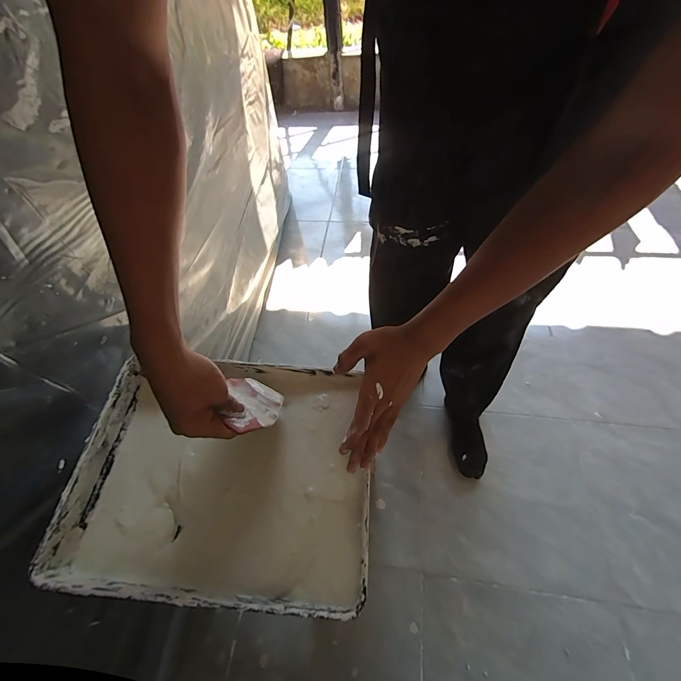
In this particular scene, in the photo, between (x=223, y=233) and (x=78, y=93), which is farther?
(x=223, y=233)

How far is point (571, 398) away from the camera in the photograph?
2.953ft

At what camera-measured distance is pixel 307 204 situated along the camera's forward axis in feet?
5.054

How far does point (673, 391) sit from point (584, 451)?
0.335 m

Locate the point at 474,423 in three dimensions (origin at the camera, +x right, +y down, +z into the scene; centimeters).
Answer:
(34.3, 21.5, 83.5)

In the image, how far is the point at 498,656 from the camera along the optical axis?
64.9cm

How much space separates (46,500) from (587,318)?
1337 mm

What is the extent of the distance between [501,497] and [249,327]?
0.824 m

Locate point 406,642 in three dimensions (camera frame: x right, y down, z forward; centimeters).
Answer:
(13.6, 62.7, 67.4)

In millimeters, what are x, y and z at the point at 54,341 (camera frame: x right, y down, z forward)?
(-355, 1, 403)

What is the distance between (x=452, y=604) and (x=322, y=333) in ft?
2.529

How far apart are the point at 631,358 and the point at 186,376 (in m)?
1.194

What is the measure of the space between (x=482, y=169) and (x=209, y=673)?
1024mm

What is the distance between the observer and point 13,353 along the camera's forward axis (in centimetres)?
35.7

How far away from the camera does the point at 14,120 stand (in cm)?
35.0

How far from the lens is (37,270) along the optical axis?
14.94 inches

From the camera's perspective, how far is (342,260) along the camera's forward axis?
124.7cm

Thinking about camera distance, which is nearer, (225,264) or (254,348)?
(225,264)

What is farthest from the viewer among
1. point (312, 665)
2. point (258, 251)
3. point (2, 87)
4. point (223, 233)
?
point (258, 251)

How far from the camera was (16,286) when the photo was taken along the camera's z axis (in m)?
0.358

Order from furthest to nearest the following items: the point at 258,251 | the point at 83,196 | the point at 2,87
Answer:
the point at 258,251 → the point at 83,196 → the point at 2,87

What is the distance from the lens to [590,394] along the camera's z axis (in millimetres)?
899

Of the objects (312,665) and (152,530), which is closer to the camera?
(152,530)
